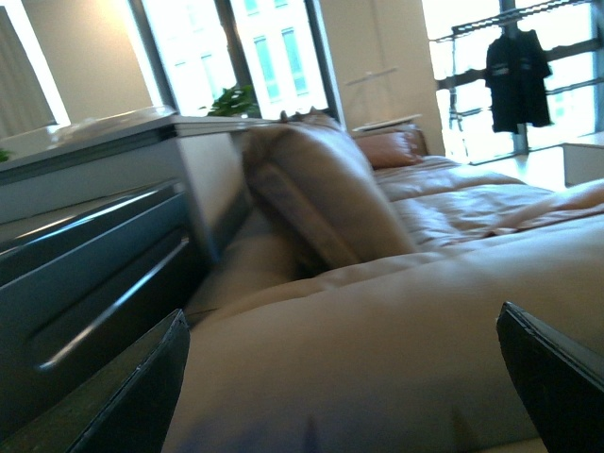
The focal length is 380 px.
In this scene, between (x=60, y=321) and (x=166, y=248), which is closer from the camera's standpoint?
(x=60, y=321)

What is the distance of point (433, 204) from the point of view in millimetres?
1251

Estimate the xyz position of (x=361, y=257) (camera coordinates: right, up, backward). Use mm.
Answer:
(85, -37, -536)

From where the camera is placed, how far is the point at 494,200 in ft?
3.753

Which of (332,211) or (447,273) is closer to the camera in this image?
(447,273)

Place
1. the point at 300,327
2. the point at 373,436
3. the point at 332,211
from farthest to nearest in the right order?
1. the point at 332,211
2. the point at 300,327
3. the point at 373,436

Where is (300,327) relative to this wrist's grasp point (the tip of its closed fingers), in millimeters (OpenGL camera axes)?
(-9, -51, -187)

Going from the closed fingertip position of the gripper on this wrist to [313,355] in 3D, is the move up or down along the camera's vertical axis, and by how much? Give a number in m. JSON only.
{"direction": "down", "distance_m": 0.063}

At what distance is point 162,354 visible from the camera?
83mm

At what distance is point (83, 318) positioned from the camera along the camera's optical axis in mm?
371

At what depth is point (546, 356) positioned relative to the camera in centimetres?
8.0

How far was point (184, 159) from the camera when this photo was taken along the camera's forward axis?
697mm

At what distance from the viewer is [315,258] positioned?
1.766ft

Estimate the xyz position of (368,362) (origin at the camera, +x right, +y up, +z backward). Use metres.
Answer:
(0.043, -0.085, -0.242)

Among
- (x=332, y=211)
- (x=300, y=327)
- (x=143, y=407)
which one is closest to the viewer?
(x=143, y=407)

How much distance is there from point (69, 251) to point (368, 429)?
12.89 inches

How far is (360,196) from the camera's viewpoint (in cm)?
54.4

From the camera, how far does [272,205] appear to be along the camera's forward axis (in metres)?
0.519

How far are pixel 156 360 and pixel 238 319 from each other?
255 mm

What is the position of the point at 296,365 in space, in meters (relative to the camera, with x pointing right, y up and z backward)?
(-0.004, -0.091, -0.254)

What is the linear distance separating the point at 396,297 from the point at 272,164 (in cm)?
28.8

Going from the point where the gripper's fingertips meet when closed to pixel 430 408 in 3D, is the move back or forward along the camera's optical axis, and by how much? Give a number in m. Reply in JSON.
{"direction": "forward", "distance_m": 0.117}

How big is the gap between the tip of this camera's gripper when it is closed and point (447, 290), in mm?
208

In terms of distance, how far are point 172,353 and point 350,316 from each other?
0.684 ft

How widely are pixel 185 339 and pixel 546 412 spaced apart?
8.7 centimetres

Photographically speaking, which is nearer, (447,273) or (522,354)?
(522,354)

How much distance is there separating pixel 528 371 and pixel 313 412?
16.9 cm
